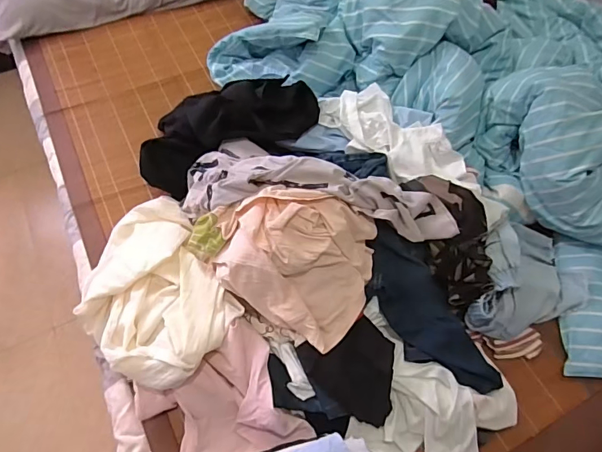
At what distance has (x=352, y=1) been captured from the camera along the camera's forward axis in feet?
3.364

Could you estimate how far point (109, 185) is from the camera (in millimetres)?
970

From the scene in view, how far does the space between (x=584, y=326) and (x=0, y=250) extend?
154.9 centimetres

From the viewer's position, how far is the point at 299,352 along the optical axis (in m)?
0.732

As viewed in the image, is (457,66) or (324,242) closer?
(324,242)

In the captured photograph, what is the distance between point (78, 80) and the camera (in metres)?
1.146

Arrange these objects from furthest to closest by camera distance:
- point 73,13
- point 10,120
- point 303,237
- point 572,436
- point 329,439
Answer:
point 10,120, point 73,13, point 572,436, point 303,237, point 329,439

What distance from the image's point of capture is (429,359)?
0.739 metres

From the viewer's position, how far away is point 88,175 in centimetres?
97.5

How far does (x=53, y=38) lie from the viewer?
120.9 cm

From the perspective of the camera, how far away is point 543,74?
0.871 metres

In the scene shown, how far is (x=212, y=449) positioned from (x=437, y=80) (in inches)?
33.39

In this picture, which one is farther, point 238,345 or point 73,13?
point 73,13

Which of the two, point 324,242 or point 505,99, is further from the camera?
point 505,99

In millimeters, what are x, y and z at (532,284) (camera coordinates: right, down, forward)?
(455, 115, 848)

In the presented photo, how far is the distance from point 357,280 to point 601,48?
891mm

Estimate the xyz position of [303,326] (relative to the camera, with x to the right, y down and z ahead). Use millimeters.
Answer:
(4, 166, 713)

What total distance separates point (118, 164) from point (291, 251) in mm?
552

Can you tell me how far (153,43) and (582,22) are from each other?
114.0cm

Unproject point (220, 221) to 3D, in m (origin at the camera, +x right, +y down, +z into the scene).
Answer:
(-0.140, -0.008, 0.755)

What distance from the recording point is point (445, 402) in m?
0.727

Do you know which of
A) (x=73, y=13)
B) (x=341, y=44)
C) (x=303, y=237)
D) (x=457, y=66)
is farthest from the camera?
(x=73, y=13)

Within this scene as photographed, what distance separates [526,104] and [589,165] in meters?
0.166
